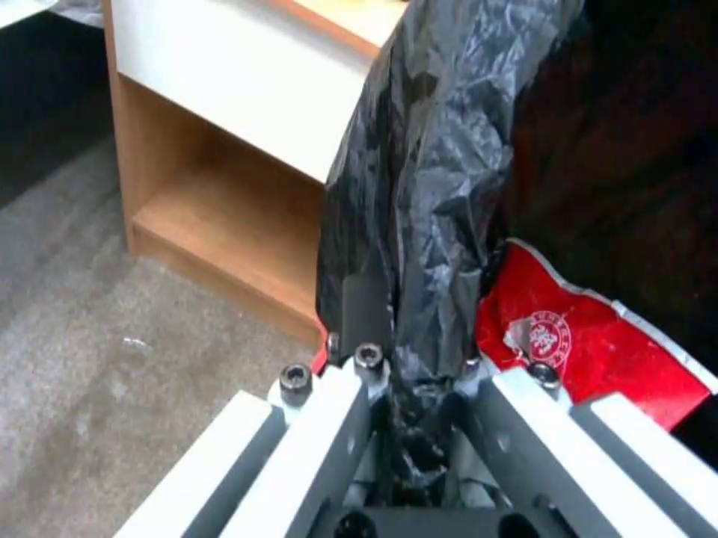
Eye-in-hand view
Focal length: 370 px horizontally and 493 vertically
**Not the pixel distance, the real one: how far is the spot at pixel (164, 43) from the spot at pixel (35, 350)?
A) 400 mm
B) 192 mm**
A

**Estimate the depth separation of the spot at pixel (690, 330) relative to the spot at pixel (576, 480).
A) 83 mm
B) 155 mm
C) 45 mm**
B

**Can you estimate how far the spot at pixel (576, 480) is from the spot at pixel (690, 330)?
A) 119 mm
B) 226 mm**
B

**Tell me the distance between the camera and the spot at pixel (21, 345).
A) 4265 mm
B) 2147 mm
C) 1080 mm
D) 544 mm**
D

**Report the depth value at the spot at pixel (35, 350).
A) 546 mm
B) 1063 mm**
A

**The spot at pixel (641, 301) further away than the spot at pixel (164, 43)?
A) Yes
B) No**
B

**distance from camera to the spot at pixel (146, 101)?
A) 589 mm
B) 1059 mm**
A

